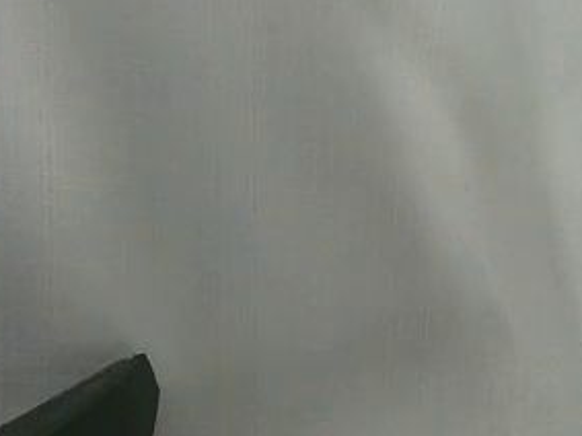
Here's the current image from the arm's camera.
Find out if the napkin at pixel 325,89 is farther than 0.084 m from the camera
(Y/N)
Y.
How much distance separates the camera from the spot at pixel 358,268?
About 17 cm.
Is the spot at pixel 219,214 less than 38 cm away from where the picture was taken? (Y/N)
Y.
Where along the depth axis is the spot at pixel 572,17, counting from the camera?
About 18 cm.
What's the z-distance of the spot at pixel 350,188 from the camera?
About 17 cm.
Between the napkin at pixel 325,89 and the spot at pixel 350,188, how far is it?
About 2 cm.
